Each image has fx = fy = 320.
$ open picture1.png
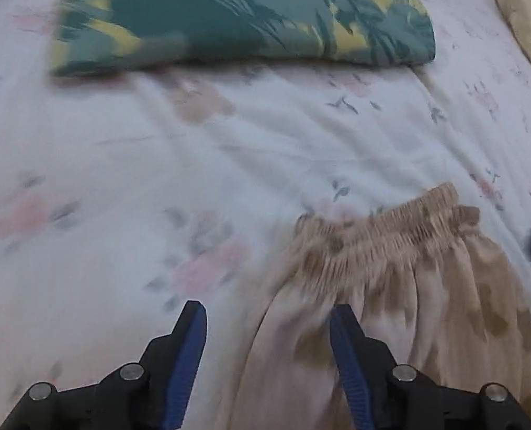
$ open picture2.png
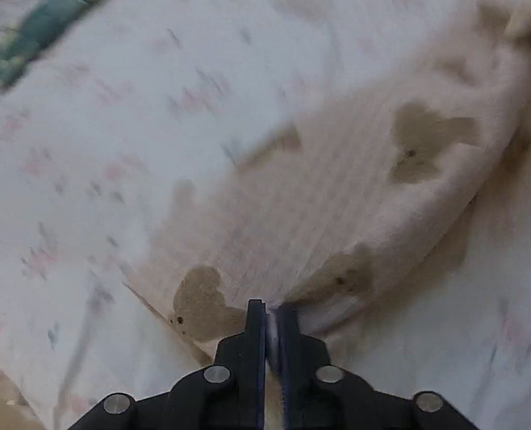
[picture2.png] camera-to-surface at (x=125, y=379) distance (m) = 0.17
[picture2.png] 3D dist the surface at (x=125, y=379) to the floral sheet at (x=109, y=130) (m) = 0.21
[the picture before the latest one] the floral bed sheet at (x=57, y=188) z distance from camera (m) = 0.14
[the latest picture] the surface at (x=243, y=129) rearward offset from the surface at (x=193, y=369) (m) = 0.06
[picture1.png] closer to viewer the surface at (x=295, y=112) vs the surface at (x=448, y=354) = surface at (x=448, y=354)
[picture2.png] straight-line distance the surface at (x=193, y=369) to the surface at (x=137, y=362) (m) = 0.04
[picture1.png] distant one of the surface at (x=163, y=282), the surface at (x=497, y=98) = surface at (x=497, y=98)
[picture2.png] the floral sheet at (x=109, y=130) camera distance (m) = 0.26
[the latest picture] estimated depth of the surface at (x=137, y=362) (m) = 0.18
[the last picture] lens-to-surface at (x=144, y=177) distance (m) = 0.23
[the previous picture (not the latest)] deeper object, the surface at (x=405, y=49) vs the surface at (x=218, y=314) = surface at (x=405, y=49)
